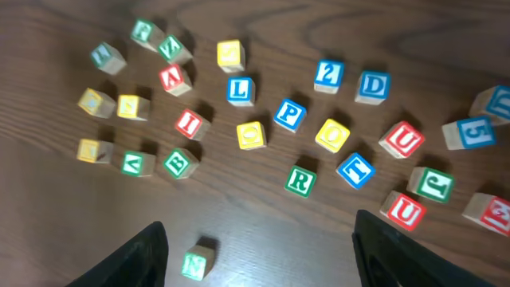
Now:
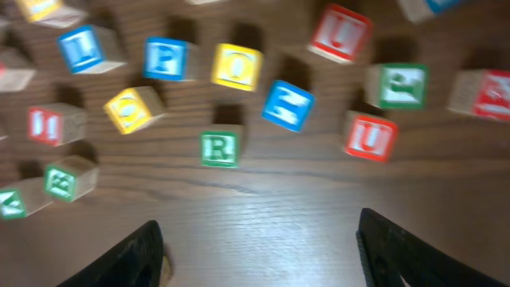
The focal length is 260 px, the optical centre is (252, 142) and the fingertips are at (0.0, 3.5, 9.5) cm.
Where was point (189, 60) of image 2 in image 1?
[301, 120]
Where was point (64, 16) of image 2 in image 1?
[234, 67]
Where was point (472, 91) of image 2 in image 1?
[482, 206]
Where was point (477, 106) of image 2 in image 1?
[485, 217]
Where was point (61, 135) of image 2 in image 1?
[194, 133]
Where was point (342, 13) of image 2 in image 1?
[408, 129]
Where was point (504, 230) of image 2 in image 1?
out of view
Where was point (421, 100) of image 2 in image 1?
[446, 198]
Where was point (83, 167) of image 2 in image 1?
[193, 159]
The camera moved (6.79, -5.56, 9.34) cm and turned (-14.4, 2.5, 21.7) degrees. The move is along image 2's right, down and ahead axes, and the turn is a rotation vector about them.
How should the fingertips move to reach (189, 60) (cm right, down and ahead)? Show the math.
Same point in image 1: (301, 120)
Lens distortion: small
With the camera's turn undone = (301, 120) rotated by (14.4, -2.5, -21.7) degrees = (267, 37)
Disparity in x = 267 − 189 = 78 px
Pixels from centre = 267 − 252 = 15 px
Depth = (focal length × move right − pixels from centre × move ahead) / disparity = (260 × 6.79 − 15 × 9.34) / 78 = (1765.4 − 140.1) / 78 = 1625.3 / 78 = 20.8 cm
Right of the camera = (x − centre x) × depth / focal length = (189 − 252) × 20.8 / 260 = -5.0 cm
Down from the camera = (y − centre y) × depth / focal length = (60 − 142) × 20.8 / 260 = -6.6 cm
From the fingertips = (right, down, depth) − fingertips = (-5.0, -6.6, 20.8) − (0.0, 3.5, 9.5) = (-5.0, -10.1, 11.3) cm
Between the fingers? no
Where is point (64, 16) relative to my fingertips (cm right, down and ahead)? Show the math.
Same point in image 1: (234, 67)
Lens distortion: small
With the camera's turn undone = (234, 67) rotated by (14.4, -2.5, -21.7) degrees = (177, 6)
Disparity in x = 177 − 64 = 113 px
Pixels from centre = 177 − 252 = -75 px
Depth = (focal length × move right − pixels from centre × move ahead) / disparity = (260 × 6.79 − (-75) × 9.34) / 113 = (1765.4 − (-700.5)) / 113 = 2465.9 / 113 = 21.8 cm
Right of the camera ≈ -15.9 cm
Down from the camera ≈ -10.8 cm
From the fingertips = (right, down, depth) − fingertips = (-15.9, -10.8, 21.8) − (0.0, 3.5, 9.5) = (-15.9, -14.3, 12.3) cm
Between the fingers? no
